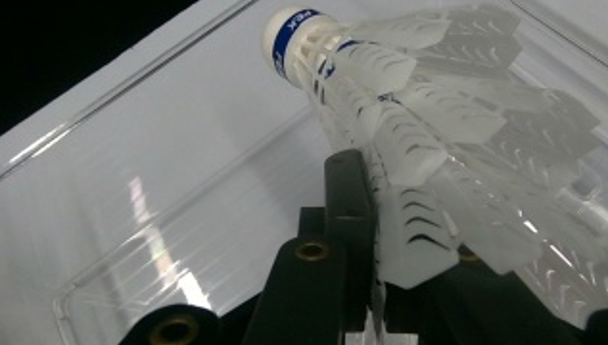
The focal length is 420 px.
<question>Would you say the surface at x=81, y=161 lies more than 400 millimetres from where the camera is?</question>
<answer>No.</answer>
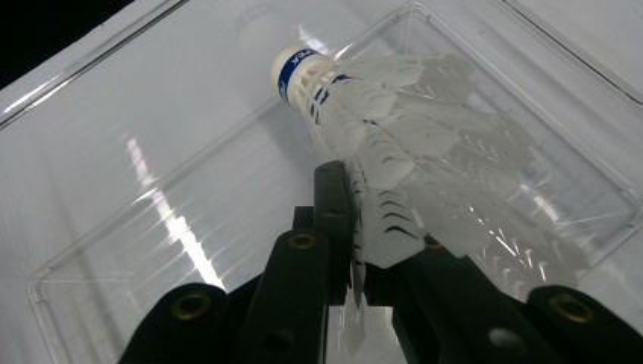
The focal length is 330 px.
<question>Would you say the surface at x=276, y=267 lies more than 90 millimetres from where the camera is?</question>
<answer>No.</answer>
